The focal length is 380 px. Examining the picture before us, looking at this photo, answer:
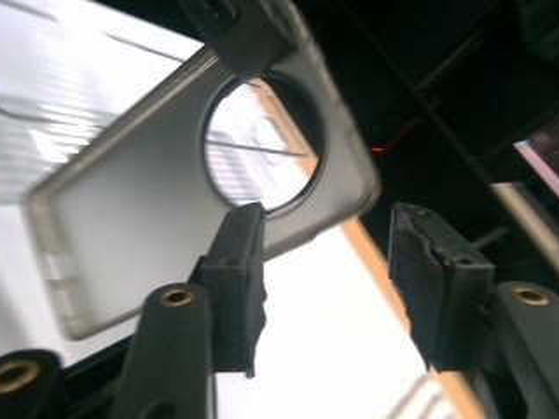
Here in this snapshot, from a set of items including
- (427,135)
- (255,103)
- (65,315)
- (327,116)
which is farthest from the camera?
(427,135)

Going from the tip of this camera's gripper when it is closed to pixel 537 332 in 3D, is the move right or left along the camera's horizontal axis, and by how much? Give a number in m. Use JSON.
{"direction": "right", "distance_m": 0.026}

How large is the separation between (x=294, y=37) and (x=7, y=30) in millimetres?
296

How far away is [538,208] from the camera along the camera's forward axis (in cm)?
133.7

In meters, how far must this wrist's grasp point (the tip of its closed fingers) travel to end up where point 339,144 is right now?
0.032

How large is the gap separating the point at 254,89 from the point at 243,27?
0.455 meters

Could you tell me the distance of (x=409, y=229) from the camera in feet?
0.293

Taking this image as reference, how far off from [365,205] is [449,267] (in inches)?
1.96

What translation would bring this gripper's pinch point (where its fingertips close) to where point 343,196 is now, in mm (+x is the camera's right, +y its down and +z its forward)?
(7, -11, 10)

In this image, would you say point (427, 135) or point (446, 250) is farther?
point (427, 135)

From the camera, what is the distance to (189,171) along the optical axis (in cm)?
17.1

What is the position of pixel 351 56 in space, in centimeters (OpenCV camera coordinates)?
(28.8, -60.6, 149.2)

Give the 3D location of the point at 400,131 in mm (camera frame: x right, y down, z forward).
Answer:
(596, -382, 1839)

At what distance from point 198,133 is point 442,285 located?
125 mm

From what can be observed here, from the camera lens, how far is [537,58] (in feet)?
4.776

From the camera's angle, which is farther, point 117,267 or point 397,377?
point 397,377

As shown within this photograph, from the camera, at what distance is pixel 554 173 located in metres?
1.321

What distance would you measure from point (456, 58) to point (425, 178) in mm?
527

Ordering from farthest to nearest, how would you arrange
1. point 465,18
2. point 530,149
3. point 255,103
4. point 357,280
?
point 465,18, point 530,149, point 255,103, point 357,280

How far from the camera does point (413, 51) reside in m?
1.604

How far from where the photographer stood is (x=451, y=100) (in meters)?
1.665

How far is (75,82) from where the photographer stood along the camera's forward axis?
32.8 cm

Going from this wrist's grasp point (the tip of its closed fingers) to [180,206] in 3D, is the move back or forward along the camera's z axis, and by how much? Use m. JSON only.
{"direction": "forward", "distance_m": 0.063}

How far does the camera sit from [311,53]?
13.4 centimetres

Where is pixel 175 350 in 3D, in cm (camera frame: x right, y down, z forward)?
(-1.5, 2.0, 5.4)

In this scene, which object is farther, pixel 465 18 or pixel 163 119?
pixel 465 18

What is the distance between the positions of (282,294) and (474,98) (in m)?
1.587
